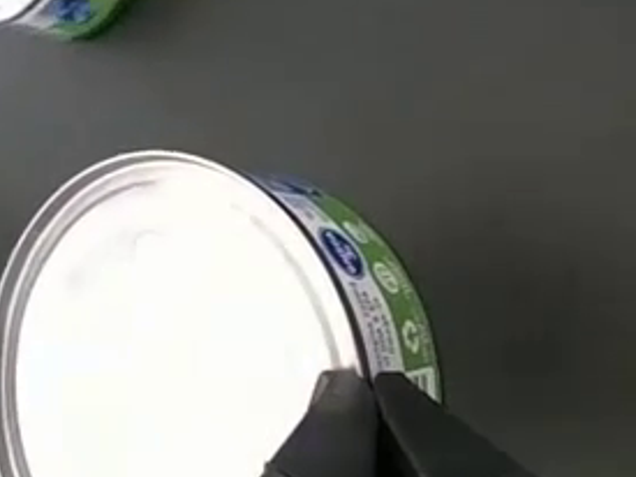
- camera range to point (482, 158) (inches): 7
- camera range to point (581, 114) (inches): 7
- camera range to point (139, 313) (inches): 5
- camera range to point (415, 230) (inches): 8
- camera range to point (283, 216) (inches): 5
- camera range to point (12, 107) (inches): 12
